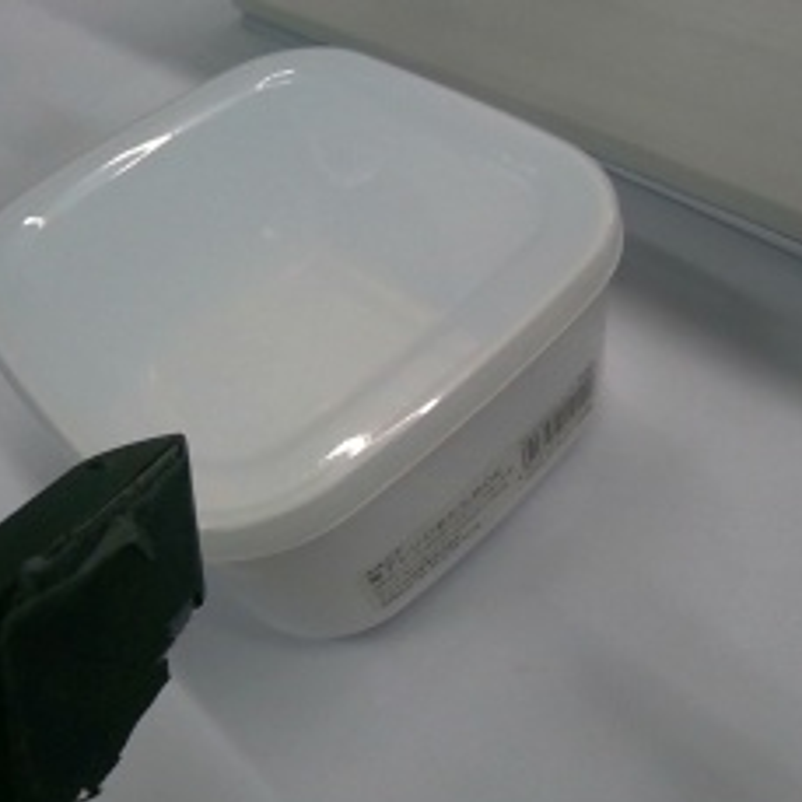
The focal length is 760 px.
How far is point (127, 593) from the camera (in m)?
0.072
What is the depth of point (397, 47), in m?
0.290
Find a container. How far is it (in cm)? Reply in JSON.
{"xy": [362, 264], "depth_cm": 15.3}
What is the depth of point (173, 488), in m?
0.081
